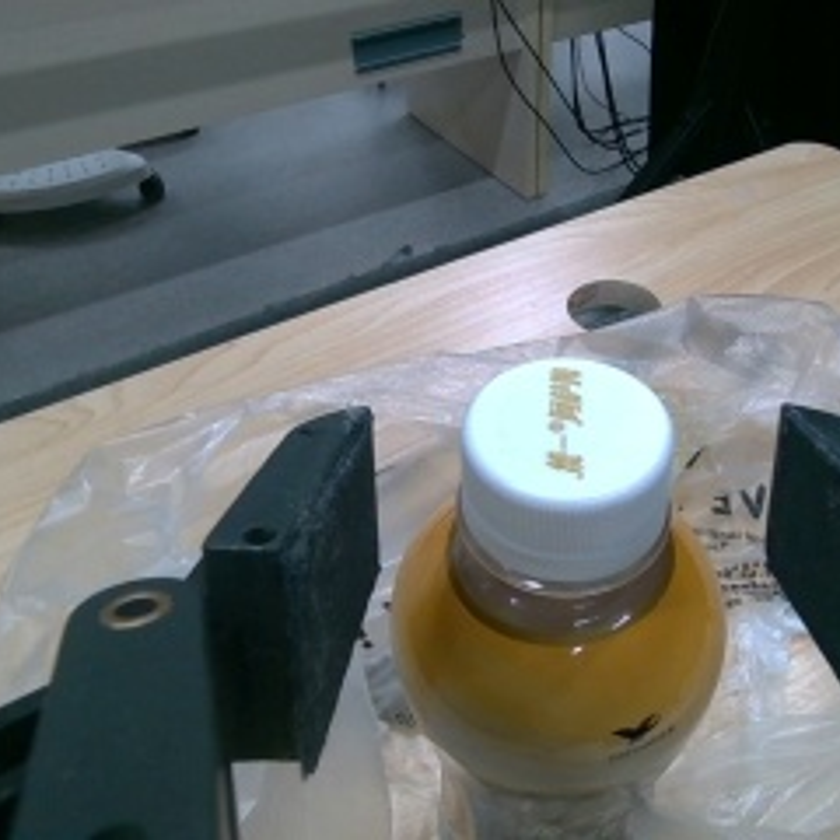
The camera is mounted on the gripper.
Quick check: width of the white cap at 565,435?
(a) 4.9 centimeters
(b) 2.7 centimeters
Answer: b
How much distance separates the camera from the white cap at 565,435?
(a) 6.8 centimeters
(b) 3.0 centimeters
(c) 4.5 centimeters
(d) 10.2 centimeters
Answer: d
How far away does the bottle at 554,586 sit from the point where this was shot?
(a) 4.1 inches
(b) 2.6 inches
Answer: a
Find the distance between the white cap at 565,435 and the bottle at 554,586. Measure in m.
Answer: 0.021 meters
